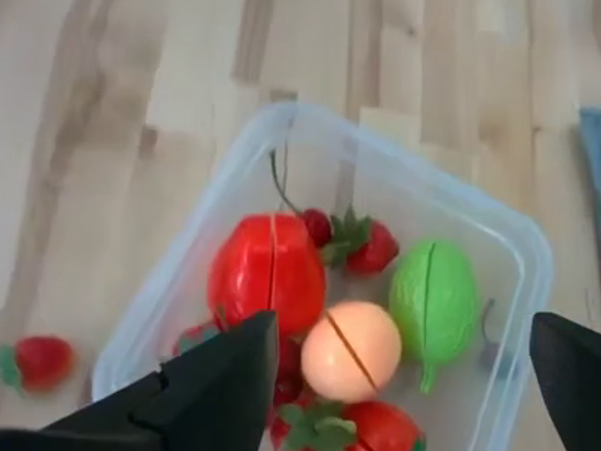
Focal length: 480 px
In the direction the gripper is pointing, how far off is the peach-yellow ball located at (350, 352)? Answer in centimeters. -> 9.4cm.
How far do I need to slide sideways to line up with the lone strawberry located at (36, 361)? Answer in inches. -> Roughly 6.4in to the left.
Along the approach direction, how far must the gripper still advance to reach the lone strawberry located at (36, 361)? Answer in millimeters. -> That'd be 92mm.
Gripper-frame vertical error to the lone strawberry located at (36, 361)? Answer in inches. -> You'd move 2.7in down.
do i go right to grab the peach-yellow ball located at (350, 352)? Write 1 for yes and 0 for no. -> 0
